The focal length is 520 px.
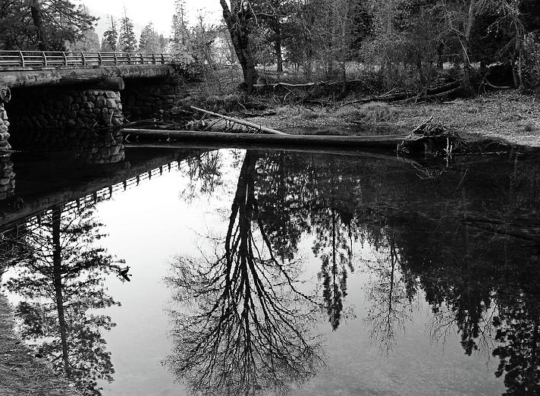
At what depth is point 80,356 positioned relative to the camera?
607 centimetres

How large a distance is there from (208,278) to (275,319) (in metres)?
1.93

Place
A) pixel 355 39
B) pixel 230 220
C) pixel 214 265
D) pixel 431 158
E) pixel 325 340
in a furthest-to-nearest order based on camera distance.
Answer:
pixel 355 39 → pixel 431 158 → pixel 230 220 → pixel 214 265 → pixel 325 340

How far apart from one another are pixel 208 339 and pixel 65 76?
73.2 feet

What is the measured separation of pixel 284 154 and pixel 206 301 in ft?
41.9

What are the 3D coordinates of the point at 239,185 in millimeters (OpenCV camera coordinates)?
(-899, -365, 15225)

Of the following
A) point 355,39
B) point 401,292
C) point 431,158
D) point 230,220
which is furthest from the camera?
point 355,39

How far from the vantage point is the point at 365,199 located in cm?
1256

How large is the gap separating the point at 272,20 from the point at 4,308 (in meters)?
35.8

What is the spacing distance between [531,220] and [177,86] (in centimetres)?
2958

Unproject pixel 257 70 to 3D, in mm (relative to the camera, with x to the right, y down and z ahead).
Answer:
(-965, -9885, 40396)

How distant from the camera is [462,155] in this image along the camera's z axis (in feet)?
58.1

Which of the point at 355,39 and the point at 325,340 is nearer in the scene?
the point at 325,340

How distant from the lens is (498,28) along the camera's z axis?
26.6m

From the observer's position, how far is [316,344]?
20.7 ft

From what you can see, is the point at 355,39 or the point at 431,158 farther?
the point at 355,39

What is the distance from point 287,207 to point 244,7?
21738mm

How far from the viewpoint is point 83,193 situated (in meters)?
14.7

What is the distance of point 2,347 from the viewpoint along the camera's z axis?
5.81m

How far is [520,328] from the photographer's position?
624 cm

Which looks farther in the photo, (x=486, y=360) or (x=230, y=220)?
(x=230, y=220)

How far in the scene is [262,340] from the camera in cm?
644

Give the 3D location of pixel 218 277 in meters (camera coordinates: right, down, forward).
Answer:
(-0.85, 1.31, 8.58)
